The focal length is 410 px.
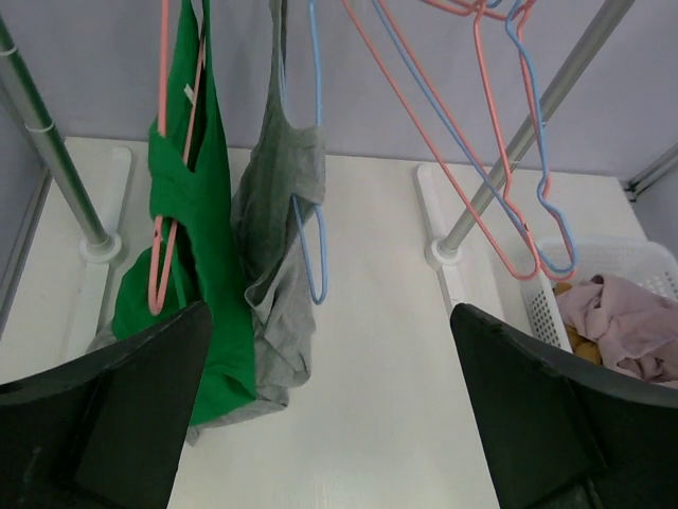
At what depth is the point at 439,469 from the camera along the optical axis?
55.0cm

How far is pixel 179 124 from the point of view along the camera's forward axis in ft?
1.11

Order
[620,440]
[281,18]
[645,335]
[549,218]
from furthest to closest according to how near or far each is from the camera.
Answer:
1. [549,218]
2. [645,335]
3. [281,18]
4. [620,440]

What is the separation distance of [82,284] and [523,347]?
0.63m

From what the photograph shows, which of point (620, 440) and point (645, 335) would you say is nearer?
point (620, 440)

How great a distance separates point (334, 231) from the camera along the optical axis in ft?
2.29

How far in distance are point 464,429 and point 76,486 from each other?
0.59 meters

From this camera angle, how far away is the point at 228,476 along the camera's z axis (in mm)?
499

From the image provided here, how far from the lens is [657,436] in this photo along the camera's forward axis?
2.17 inches

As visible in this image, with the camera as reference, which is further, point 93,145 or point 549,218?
point 549,218

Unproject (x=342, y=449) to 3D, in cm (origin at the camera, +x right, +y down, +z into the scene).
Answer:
(0.3, 25.0, 54.0)

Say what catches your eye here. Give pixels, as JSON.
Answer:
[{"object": "blue hanger", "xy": [317, 243]}, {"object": "pink hanger", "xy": [156, 291]}]

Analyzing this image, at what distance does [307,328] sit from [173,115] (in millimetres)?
340

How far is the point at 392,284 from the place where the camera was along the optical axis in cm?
67.2

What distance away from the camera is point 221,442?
1.691ft

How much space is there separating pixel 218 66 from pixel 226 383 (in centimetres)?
44.7

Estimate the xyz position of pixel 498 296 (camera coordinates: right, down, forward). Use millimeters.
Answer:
(268, 65, 700)

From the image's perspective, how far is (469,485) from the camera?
0.55 metres
